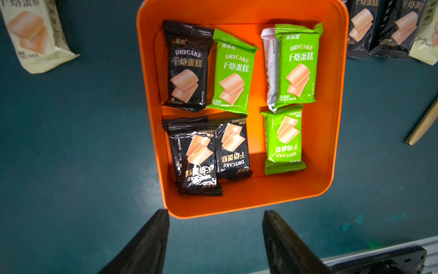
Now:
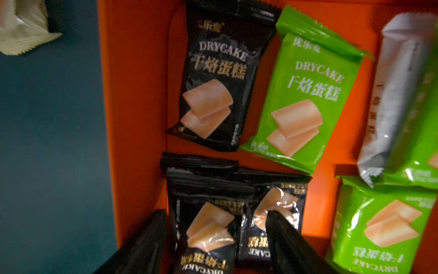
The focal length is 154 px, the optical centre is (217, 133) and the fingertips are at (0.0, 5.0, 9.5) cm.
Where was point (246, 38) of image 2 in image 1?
[199, 45]
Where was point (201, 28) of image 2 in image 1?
[174, 43]
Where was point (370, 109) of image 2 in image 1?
[266, 74]
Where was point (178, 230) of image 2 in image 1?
[180, 159]
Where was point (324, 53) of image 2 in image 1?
[237, 49]
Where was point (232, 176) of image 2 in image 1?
[205, 121]
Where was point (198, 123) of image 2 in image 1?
[182, 94]
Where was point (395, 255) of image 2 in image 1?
[293, 145]
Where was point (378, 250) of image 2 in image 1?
[285, 146]
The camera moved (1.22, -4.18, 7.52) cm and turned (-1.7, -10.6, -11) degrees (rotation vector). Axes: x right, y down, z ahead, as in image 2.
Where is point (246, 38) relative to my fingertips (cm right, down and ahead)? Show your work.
Match in image 1: (199, 45)
Lens distortion: small
Corrected for the turn = (199, 45) rotated by (1.7, 10.6, 11) degrees = (245, 39)
Parallax in x = 245 - 246 = -1 px, too small to triangulate
Depth by eye ~ 8.5 cm
Right of the camera ~ 1.6 cm
Down from the camera ~ -4.9 cm
Offset = (right, down, depth) - fingertips = (1.6, -4.9, 8.5) - (0.0, 5.0, 9.5) = (1.6, -9.9, -1.0) cm
Between the fingers? no
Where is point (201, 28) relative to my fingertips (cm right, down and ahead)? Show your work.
Match in image 1: (174, 43)
Lens distortion: small, but non-square pixels can throw off triangulation
Depth by eye ~ 8.7 cm
Right of the camera ~ -0.9 cm
Down from the camera ~ -5.6 cm
Offset = (right, down, depth) - fingertips = (-0.9, -5.6, 8.7) - (0.0, 5.0, 9.5) = (-0.9, -10.6, -0.8) cm
Between the fingers? no
